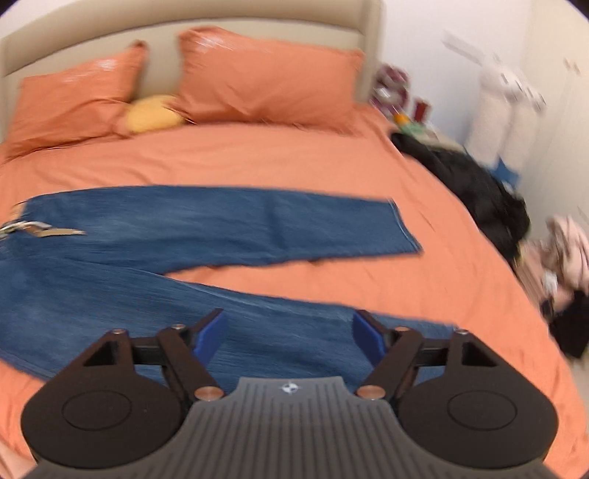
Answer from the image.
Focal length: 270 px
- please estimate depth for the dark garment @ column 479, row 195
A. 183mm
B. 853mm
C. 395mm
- B
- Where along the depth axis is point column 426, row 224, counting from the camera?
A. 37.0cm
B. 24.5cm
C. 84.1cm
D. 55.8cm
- D
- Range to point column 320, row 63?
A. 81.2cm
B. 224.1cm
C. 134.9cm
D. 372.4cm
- A
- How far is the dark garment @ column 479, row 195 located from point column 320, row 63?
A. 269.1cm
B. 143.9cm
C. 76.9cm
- C
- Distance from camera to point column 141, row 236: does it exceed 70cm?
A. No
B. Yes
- A
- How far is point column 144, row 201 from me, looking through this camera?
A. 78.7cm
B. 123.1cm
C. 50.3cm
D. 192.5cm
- C
